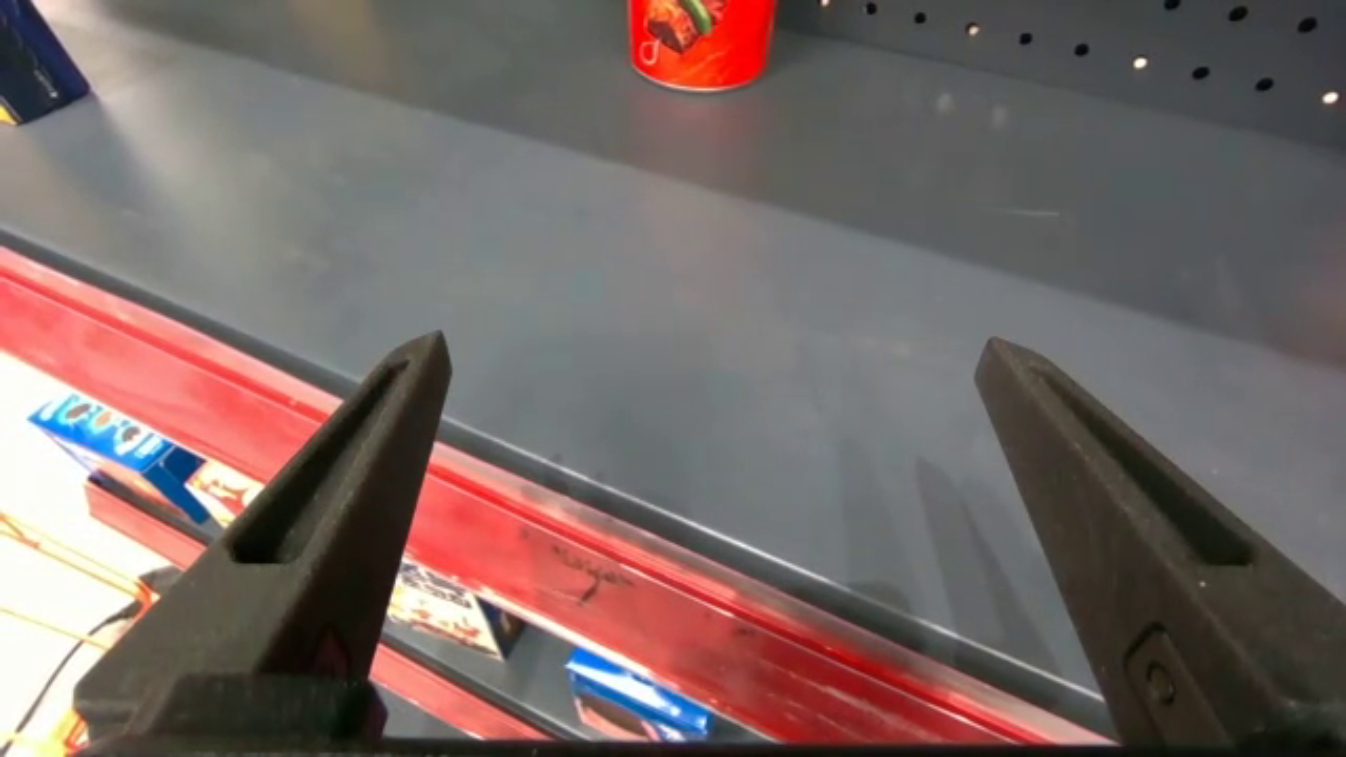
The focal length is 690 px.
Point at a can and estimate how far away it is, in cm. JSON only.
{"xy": [699, 38], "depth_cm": 35.0}
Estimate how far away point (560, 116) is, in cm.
33.5
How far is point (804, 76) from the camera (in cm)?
37.8
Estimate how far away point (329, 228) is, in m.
0.275
